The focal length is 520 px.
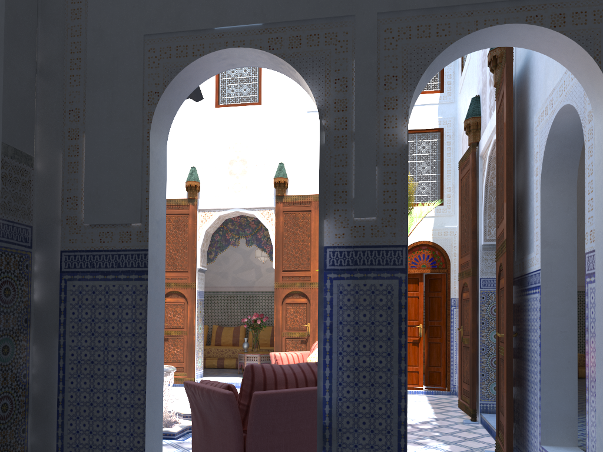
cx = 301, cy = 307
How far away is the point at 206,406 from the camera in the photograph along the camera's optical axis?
2.86 metres

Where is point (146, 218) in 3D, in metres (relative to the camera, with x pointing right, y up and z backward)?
(-0.63, 0.37, -2.11)

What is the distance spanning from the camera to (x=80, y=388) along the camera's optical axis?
2.14 metres

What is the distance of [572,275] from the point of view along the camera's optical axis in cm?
271

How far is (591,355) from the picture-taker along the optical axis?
6.66 feet

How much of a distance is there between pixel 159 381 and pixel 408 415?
341cm

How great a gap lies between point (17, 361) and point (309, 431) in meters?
1.47

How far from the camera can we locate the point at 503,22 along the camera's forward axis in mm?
1885

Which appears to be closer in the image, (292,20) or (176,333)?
(292,20)

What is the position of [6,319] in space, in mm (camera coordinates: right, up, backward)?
(-1175, -49, -2052)

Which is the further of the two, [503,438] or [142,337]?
[503,438]

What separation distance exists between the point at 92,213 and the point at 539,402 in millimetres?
2397

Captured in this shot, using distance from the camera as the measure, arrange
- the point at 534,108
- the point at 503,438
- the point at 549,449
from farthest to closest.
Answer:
the point at 503,438
the point at 534,108
the point at 549,449

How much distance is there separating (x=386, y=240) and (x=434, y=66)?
635 mm

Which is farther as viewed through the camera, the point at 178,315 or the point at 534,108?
the point at 178,315

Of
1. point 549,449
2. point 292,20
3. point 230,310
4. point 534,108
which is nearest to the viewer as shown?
point 292,20

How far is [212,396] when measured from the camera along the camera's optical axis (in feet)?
9.01

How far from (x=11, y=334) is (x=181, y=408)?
10.9 feet

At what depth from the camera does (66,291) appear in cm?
216

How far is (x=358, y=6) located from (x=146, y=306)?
1.44 m

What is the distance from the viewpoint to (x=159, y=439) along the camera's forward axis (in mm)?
2044

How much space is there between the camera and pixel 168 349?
690cm

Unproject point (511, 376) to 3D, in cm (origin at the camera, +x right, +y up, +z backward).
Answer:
(121, -40, -298)
